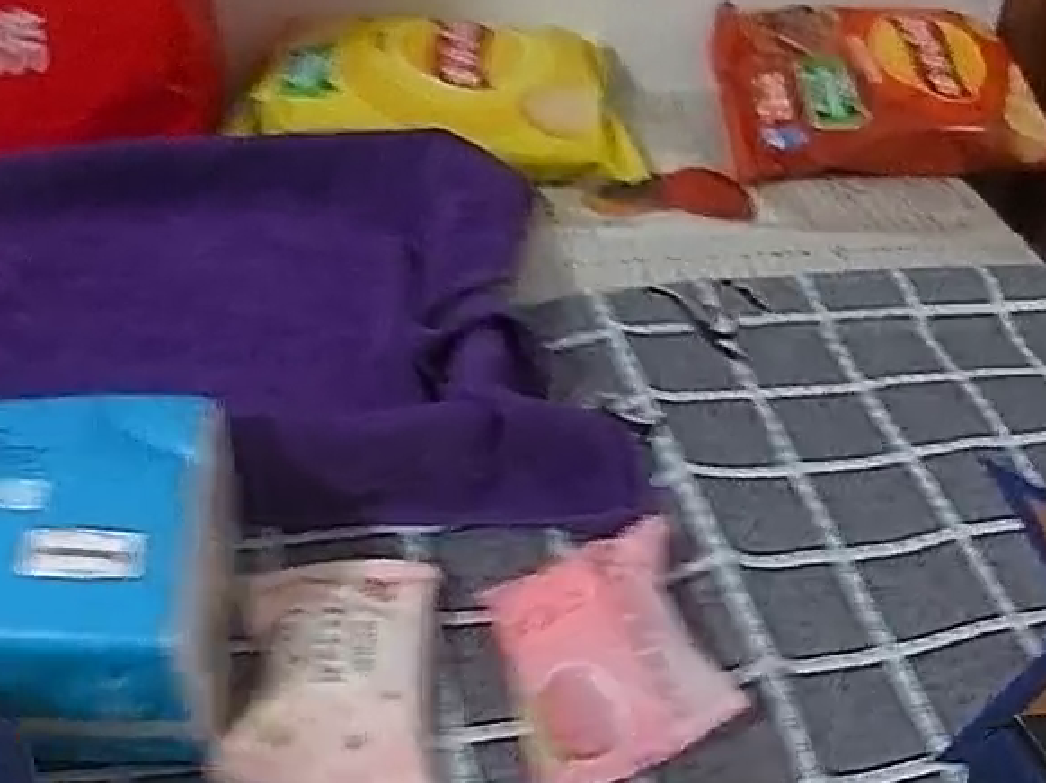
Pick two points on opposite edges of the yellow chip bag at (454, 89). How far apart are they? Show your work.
True size ≈ 17.5 cm
Opposite edges: (267, 58), (630, 120)
Size in the image = sqrt((630 - 267)^2 + (120 - 58)^2) = 368 px
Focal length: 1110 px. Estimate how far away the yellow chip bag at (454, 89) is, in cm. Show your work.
Depth = focal length * true size / size in the image = 1110 * 17.5 / 368 = 52.8 cm
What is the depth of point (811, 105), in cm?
51.8
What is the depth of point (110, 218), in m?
0.461
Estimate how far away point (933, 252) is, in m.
0.476
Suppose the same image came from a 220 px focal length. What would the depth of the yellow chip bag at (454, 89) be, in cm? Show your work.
Depth = focal length * true size / size in the image = 220 * 17.5 / 368 = 10.5 cm
